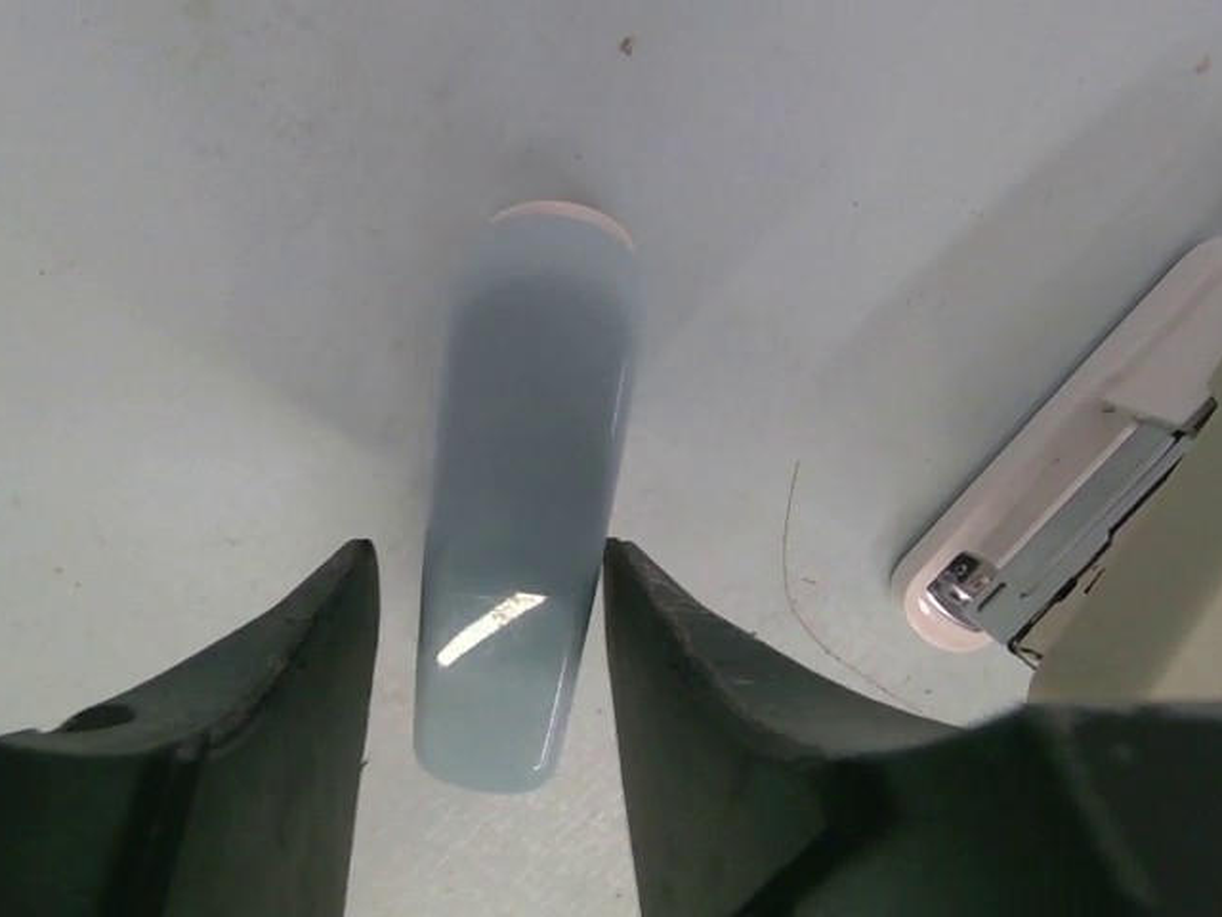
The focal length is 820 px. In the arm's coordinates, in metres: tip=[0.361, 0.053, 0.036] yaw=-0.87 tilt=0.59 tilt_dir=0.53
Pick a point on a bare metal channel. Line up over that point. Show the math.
Bare metal channel: at (1070, 526)
Spot straight below the gripper: (490, 559)
Offset right in the image: about 0.117 m
Offset up in the image: about 0.001 m
Image right, in the arm's axes = (cos(yaw), sin(yaw)) = (cos(-0.87), sin(-0.87)) = (0.645, -0.764)
Image up, in the arm's axes = (-sin(yaw), cos(yaw)) = (0.764, 0.645)
Move = offset right * image right + offset up * image up = 0.117 * (0.645, -0.764) + 0.001 * (0.764, 0.645) = (0.076, -0.089) m
Target = tip + move = (0.361, 0.053) + (0.076, -0.089) = (0.437, -0.036) m
Distance to move = sqrt(0.076^2 + (-0.089)^2) = 0.117 m
Lined up before the move (within 0.02 m)? 0.117 >= 0.02, so no
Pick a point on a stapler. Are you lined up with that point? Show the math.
Stapler: at (527, 476)
Spot straight below the gripper: (490, 559)
Offset right in the image: about 0.004 m
Offset up in the image: about 0.022 m
Image right, in the arm's axes = (cos(yaw), sin(yaw)) = (cos(-0.87), sin(-0.87)) = (0.645, -0.764)
Image up, in the arm's axes = (-sin(yaw), cos(yaw)) = (0.764, 0.645)
Move = offset right * image right + offset up * image up = 0.004 * (0.645, -0.764) + 0.022 * (0.764, 0.645) = (0.019, 0.011) m
Target = tip + move = (0.361, 0.053) + (0.019, 0.011) = (0.380, 0.064) m
Distance to move = sqrt(0.019^2 + 0.011^2) = 0.022 m
Lined up (within 0.02 m)? 0.022 >= 0.02, so no
